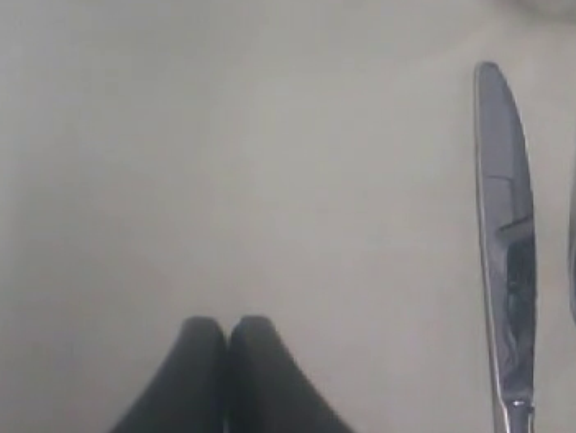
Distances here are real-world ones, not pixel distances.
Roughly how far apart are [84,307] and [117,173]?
37mm

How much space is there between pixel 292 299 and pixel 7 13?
0.110m

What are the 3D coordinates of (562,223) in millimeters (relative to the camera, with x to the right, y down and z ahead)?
(84, 2, 258)

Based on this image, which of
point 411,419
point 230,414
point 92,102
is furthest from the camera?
point 411,419

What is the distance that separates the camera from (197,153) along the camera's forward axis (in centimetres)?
22.3

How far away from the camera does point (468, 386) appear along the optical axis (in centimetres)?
24.9

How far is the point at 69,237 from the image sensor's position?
0.697 ft

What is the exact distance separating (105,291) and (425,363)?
97mm

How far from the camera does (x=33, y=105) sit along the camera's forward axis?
210mm

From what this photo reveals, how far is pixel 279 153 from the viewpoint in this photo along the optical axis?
23.0cm

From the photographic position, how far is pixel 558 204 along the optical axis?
0.846 feet

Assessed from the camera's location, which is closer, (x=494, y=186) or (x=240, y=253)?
(x=240, y=253)

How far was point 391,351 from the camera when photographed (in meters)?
0.241

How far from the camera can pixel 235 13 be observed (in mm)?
225

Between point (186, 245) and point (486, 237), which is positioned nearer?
point (186, 245)

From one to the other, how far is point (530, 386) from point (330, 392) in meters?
0.064

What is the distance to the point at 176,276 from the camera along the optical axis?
8.71 inches

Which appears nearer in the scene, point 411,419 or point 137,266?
point 137,266

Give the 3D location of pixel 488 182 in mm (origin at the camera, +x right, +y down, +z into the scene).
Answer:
(60, -10, 250)

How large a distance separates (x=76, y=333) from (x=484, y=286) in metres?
0.121

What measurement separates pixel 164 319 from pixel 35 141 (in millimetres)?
59

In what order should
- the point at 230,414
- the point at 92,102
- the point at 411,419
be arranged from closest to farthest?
the point at 230,414
the point at 92,102
the point at 411,419

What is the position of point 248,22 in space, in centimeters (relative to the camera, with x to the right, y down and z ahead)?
(-1.1, -5.5, 22.7)
